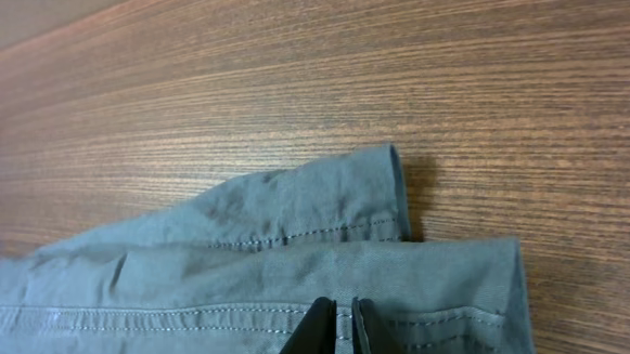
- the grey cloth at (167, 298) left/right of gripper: left
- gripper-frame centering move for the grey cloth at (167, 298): 0.09 m to the left / 0.06 m down
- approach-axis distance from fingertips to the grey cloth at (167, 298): 0.07 m
